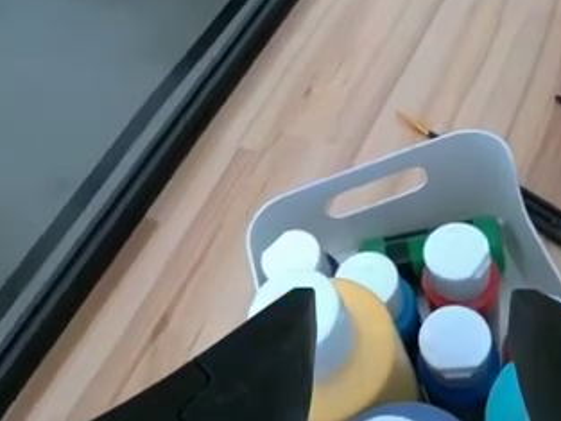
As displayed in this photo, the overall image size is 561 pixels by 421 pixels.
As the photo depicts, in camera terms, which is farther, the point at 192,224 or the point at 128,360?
the point at 192,224

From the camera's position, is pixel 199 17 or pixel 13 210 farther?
pixel 199 17

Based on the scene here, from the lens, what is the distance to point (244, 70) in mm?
491

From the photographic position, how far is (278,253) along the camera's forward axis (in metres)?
0.25

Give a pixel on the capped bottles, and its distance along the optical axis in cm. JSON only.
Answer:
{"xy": [448, 278], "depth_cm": 22.4}

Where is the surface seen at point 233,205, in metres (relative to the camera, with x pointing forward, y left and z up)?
(0.418, 0.031, 0.004)

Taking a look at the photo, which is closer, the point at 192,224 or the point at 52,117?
the point at 192,224

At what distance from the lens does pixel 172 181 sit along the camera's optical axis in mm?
450

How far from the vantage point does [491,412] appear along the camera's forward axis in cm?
15.7

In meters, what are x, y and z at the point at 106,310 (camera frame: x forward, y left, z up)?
(0.402, 0.113, -0.067)

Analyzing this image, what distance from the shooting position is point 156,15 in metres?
2.19

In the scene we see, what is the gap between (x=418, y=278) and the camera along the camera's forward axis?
0.970 ft

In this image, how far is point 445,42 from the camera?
17.39 inches

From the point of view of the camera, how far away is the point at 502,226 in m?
0.31

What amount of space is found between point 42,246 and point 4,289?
143 millimetres

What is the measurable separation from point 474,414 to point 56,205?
1721 mm

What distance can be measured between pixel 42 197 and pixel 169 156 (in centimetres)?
148.7

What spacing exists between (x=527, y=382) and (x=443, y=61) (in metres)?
0.38
